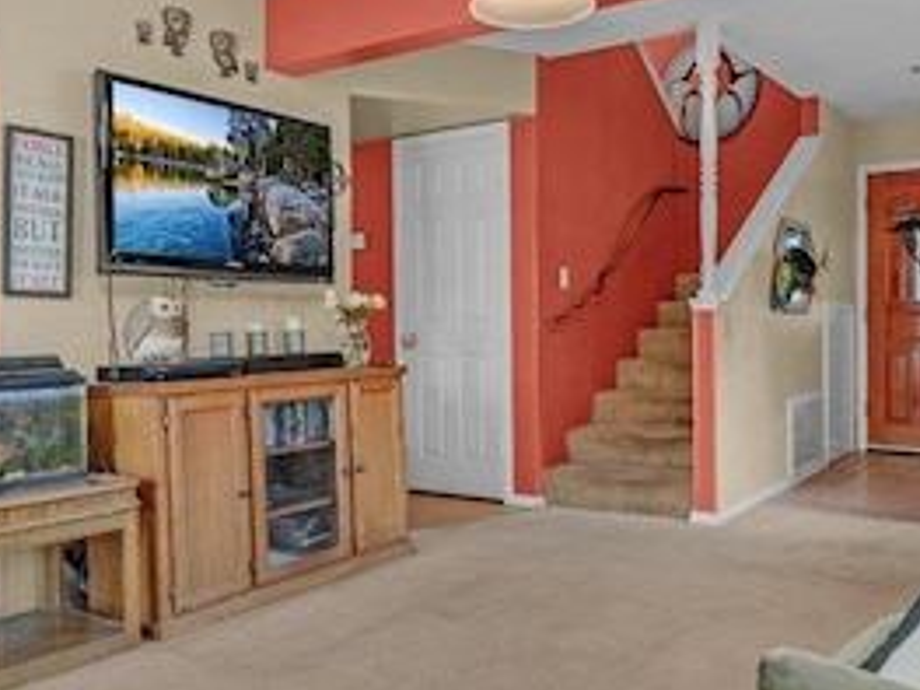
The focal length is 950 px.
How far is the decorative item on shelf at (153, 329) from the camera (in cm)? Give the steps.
Edge pixels: (153, 296), (153, 363)
Actual size: about 25.5 cm
Apparent size = 363 - 296 = 67 px
Distance from the camera = focal length * actual size / apparent size = 950 * 25.5 / 67 = 361.6 cm
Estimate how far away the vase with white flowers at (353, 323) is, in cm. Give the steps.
Edge pixels: (354, 289), (354, 367)
Actual size: about 34.3 cm
Apparent size = 367 - 289 = 78 px
Distance from the camera = focal length * actual size / apparent size = 950 * 34.3 / 78 = 417.8 cm
